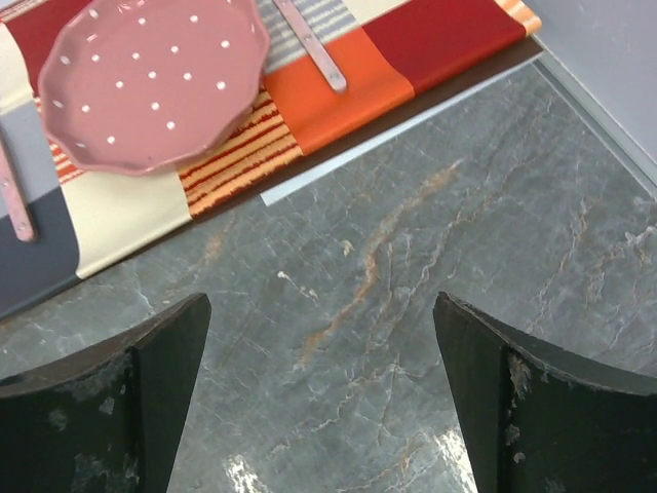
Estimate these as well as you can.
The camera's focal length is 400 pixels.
<question>how far is pixel (110,28) from the pink plate @ (154,77) in real life
Use centimetres. Number only.</question>
<answer>7.6</answer>
<question>depth check: pixel (110,28) vs the striped placemat @ (339,103), which is farther</question>
<answer>pixel (110,28)</answer>
<question>How far away from the viewer does the pink plate @ (154,77) sit? Use centimetres. Number only.</question>
<answer>33.0</answer>
<question>Which has the larger distance to the camera, pixel (352,98) or pixel (349,370)?</question>
<answer>pixel (352,98)</answer>
<question>Tell me the distance from the viewpoint to pixel (218,394). Use centimetres. Number only.</question>
<answer>25.8</answer>
